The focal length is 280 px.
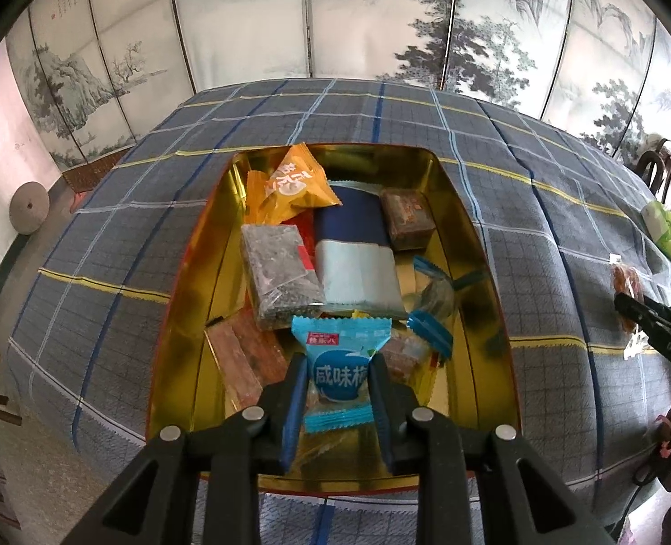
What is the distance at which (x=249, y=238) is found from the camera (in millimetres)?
155

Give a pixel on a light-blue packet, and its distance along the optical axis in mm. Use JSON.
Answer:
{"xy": [340, 359], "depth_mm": 110}

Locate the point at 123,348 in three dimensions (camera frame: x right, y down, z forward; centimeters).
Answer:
(-16.8, 5.7, 16.5)

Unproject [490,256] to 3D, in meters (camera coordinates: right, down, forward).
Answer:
(0.130, -0.015, 0.208)

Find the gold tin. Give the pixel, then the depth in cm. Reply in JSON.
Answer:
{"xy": [471, 228], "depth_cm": 16.0}

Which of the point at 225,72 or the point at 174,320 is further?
the point at 225,72

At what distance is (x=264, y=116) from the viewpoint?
378 mm

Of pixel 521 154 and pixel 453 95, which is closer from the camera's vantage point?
pixel 521 154

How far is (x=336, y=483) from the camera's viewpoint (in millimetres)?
86

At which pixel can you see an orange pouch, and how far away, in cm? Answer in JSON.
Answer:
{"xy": [292, 183], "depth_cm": 18.6}

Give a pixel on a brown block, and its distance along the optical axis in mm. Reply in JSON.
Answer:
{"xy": [407, 219], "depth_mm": 198}

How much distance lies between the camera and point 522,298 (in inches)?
7.25

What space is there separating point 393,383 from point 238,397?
8.7 cm

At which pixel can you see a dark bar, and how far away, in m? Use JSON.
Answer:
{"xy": [277, 269], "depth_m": 0.148}

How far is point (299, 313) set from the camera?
14.8cm

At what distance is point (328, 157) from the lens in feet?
0.74

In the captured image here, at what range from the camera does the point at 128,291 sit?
195 mm

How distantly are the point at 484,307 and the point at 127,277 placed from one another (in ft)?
0.94

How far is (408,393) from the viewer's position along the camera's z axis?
8.8cm

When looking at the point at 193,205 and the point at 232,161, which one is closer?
the point at 232,161

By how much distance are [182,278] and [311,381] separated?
0.10m

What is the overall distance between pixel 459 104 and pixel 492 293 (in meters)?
0.47
